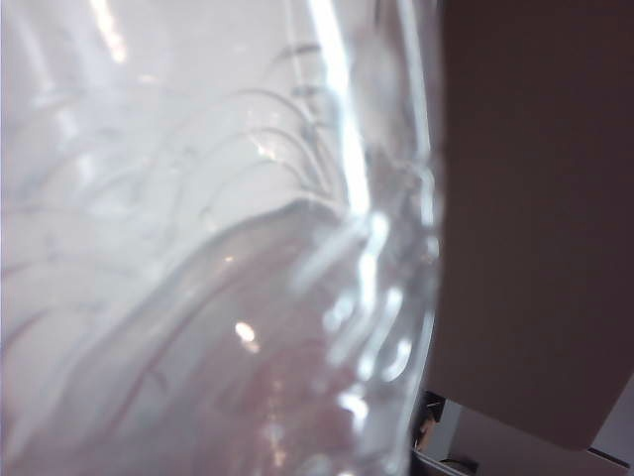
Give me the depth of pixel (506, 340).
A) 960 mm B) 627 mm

B

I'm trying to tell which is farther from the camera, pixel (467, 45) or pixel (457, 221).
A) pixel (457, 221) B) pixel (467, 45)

A

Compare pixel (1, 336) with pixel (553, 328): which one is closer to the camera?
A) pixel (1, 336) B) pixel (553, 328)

A

